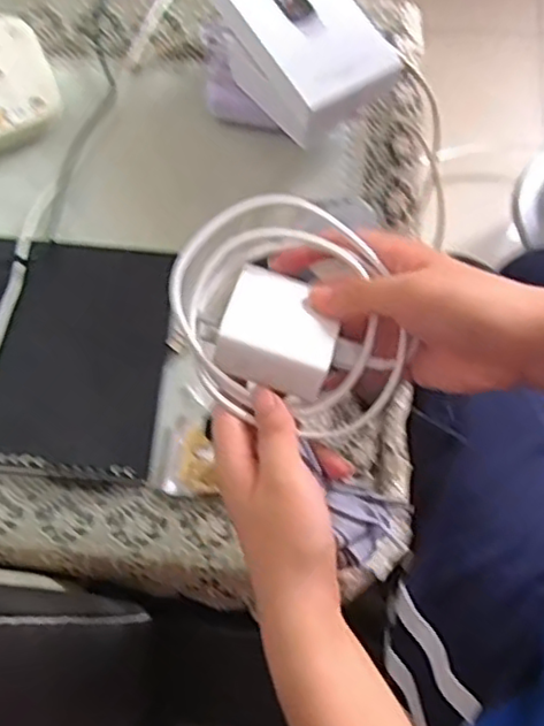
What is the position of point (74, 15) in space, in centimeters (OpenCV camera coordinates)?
(-17.1, -29.7, 64.7)

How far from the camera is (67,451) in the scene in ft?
1.67

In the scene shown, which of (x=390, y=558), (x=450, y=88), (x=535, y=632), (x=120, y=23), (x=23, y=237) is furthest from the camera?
(x=450, y=88)

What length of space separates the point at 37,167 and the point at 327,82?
242 mm

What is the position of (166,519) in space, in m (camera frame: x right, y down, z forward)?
(-0.076, 0.113, 0.509)

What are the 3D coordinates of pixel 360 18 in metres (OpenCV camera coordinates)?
(0.061, -0.237, 0.528)

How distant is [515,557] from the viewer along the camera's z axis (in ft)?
1.53

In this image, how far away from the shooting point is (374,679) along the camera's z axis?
0.32 metres

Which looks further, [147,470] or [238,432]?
[147,470]

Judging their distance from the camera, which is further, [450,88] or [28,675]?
[450,88]

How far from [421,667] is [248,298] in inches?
10.86

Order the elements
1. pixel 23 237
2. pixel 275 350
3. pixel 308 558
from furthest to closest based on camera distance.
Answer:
pixel 23 237 → pixel 275 350 → pixel 308 558

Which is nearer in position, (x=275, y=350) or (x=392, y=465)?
(x=275, y=350)

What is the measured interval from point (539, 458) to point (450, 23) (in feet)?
3.77

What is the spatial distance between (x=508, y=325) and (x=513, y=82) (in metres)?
0.97

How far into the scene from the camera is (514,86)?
3.849 ft

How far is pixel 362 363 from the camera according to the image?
0.37 metres

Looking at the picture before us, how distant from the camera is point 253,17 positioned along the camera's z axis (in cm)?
52.9

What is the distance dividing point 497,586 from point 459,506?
0.06 m

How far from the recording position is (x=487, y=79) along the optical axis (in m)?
1.16

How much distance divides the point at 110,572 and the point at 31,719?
12.6 cm

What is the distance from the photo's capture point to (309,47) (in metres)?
0.52

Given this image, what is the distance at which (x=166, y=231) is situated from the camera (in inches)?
22.83
